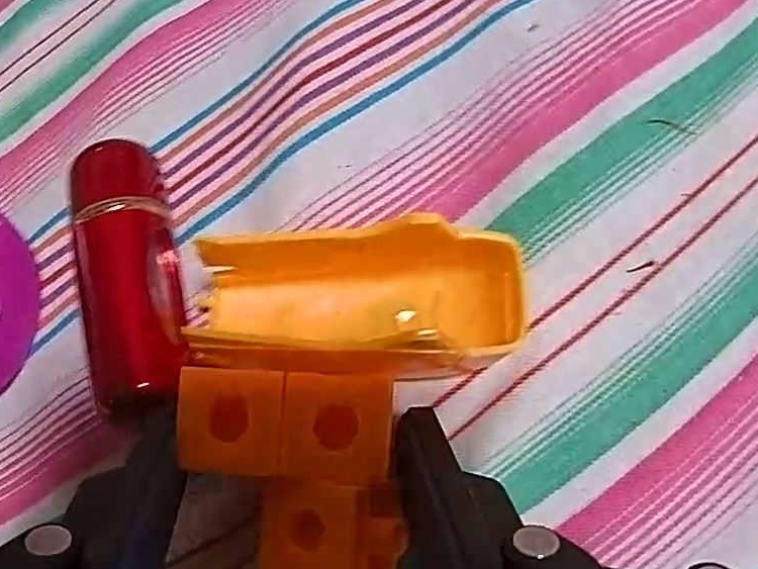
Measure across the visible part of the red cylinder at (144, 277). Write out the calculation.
Real span ≈ 2.5 cm
Opposite edges: (78, 285), (180, 273)
Span in the image = √((180 − 78)² + (285 − 273)²) = 103 px
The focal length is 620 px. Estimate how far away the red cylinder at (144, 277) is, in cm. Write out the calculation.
Depth = focal length × real span / span in the image = 620 × 2.5 / 103 = 15.0 cm
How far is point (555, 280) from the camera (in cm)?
12.7
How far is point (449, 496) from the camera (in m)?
0.088
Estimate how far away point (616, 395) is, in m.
0.115
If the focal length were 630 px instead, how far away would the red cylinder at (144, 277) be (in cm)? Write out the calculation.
Depth = focal length × real span / span in the image = 630 × 2.5 / 103 = 15.3 cm
